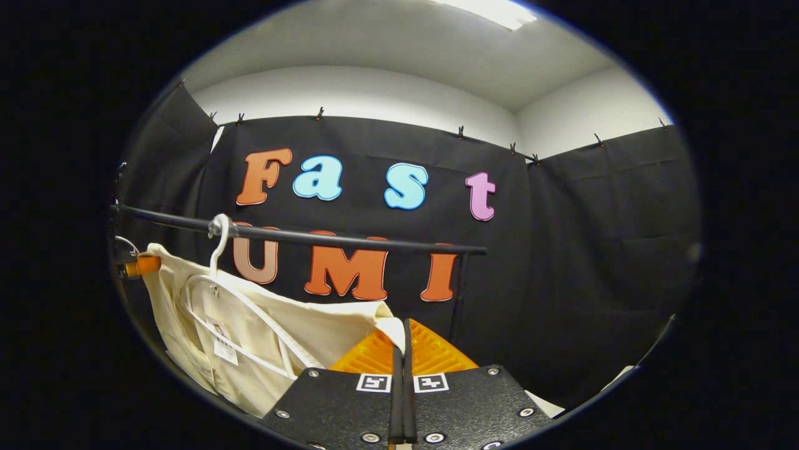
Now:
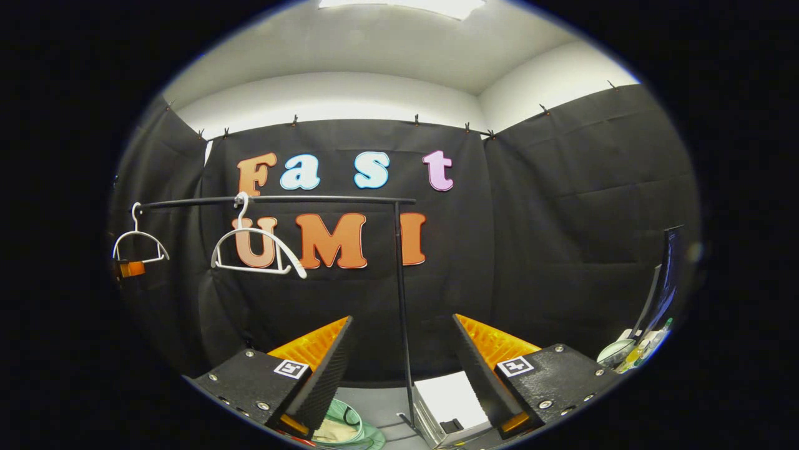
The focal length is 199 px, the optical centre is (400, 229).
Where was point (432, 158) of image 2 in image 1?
[476, 181]
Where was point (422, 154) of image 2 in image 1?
[465, 174]
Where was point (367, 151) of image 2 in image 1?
[403, 162]
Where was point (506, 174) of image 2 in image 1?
[548, 207]
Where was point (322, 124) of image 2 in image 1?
[353, 122]
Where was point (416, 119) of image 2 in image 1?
[460, 131]
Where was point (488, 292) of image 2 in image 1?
[508, 333]
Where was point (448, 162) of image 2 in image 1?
[492, 188]
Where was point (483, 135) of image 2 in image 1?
[527, 159]
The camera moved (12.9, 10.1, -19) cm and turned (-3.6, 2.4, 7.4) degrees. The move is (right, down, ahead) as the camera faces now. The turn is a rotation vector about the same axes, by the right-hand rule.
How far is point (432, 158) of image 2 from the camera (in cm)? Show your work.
In image 1: (476, 181)
Lens distortion: too large to triangulate
Depth ≈ 124.2 cm
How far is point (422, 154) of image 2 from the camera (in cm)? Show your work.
In image 1: (465, 174)
Lens distortion: too large to triangulate
Depth ≈ 123.6 cm
